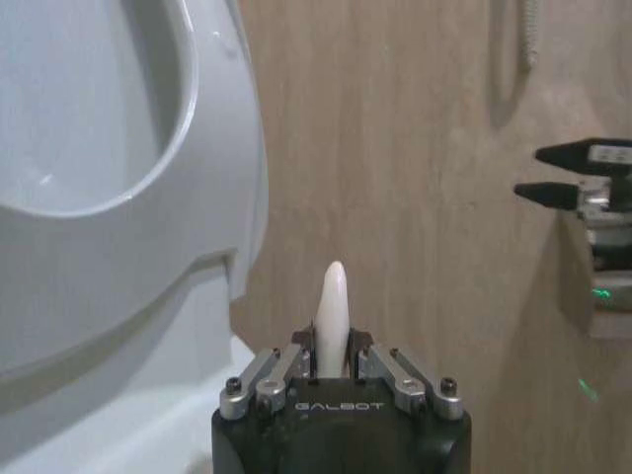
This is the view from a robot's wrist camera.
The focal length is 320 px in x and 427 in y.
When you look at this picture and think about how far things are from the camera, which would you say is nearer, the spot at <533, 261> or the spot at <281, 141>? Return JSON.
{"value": "spot at <533, 261>"}
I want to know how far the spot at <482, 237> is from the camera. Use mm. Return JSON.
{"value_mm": 483}
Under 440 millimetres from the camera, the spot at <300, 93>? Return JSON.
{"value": false}
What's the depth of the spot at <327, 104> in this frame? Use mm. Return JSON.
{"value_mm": 579}
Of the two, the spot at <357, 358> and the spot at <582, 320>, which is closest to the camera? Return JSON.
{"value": "spot at <357, 358>"}
